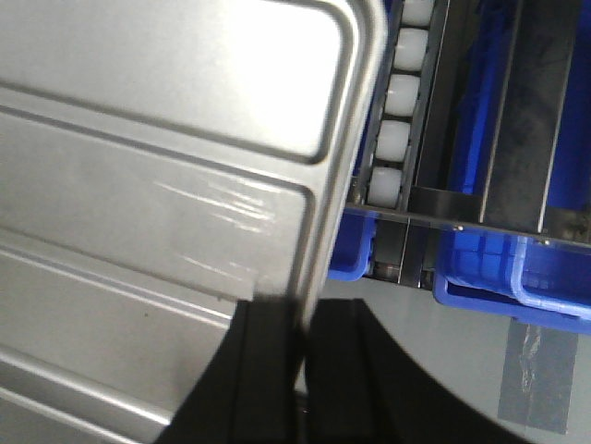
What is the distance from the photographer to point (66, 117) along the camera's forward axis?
144 millimetres

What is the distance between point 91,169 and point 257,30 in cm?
6.7

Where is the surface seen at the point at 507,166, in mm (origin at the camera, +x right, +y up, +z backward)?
(132, 26, -285)

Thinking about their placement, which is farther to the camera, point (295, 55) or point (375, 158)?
point (375, 158)

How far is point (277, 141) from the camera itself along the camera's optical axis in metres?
0.128

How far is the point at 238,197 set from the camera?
13.1 centimetres

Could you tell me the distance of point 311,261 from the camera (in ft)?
0.424

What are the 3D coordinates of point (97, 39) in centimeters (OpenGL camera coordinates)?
(-6.0, 5.1, -13.9)

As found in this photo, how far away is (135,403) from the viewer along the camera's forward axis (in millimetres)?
150

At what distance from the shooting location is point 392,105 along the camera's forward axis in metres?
0.345

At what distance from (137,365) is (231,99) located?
0.297ft

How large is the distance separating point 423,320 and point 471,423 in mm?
948

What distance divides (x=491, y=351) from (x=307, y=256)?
3.023 feet

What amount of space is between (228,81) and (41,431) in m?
0.140

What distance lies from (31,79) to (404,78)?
0.865ft

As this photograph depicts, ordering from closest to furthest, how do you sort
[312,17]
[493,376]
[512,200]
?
[312,17] < [512,200] < [493,376]

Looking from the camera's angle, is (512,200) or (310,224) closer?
(310,224)

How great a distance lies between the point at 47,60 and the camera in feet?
0.468

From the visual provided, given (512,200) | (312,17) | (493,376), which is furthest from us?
(493,376)

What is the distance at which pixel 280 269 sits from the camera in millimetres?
134

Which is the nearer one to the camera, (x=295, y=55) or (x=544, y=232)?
(x=295, y=55)

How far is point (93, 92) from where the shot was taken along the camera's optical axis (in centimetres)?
13.9

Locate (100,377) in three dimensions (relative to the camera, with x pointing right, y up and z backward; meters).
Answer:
(-0.065, -0.057, -0.152)
